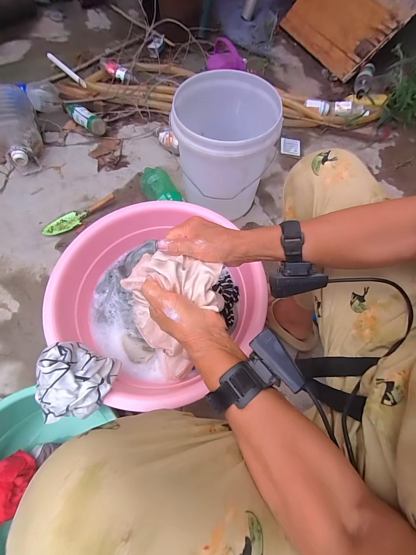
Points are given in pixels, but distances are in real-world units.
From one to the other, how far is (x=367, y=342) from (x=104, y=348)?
1.811 ft

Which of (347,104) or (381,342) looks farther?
(347,104)

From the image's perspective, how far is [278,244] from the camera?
12.41 inches

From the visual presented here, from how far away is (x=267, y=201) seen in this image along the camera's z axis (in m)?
0.896

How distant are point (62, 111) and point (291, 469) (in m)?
1.332

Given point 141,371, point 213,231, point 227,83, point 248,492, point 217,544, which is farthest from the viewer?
point 227,83

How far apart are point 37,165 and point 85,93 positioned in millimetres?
388

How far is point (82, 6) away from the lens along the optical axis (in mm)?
1385

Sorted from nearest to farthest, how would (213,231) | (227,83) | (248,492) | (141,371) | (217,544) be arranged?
(217,544)
(248,492)
(213,231)
(141,371)
(227,83)

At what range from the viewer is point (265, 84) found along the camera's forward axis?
2.089 feet

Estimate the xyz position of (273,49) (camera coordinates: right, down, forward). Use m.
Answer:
(0.350, -1.216, 1.297)

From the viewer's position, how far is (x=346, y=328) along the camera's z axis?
1.202 ft

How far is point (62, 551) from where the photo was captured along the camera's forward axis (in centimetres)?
14.0

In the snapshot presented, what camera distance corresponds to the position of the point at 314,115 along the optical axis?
3.449 feet

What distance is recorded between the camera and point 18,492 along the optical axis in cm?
49.2

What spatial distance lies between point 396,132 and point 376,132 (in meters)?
0.096

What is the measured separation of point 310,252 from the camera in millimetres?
309

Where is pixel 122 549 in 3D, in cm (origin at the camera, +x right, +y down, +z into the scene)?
(-5.2, 16.4, 14.7)

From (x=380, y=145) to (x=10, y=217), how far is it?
146.5cm

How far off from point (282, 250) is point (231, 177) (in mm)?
415

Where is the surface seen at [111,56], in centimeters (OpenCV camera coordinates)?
(-44.1, -100.6, 111.0)

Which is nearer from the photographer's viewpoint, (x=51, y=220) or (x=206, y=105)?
(x=206, y=105)

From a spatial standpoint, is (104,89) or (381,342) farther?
(104,89)
